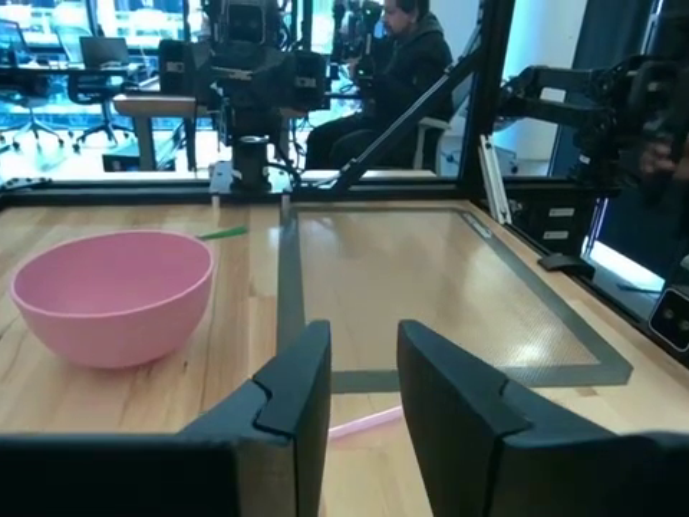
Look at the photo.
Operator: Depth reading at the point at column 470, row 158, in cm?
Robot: 77.2 cm.
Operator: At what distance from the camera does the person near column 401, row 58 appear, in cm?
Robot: 185.5 cm.
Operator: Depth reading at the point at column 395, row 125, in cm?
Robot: 73.4 cm.
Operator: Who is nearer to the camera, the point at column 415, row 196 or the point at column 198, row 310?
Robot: The point at column 198, row 310.
